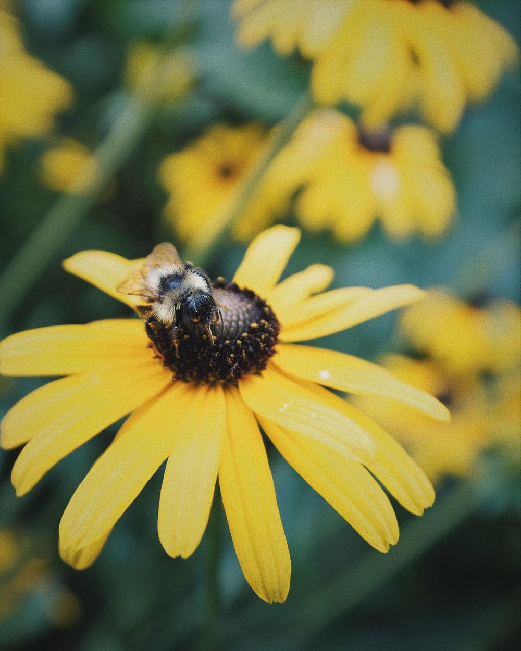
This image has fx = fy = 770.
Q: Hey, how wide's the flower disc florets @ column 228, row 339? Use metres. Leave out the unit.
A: 0.017
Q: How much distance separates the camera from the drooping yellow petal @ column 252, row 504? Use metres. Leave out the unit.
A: 0.091
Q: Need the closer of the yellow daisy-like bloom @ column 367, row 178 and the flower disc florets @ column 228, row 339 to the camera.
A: flower disc florets
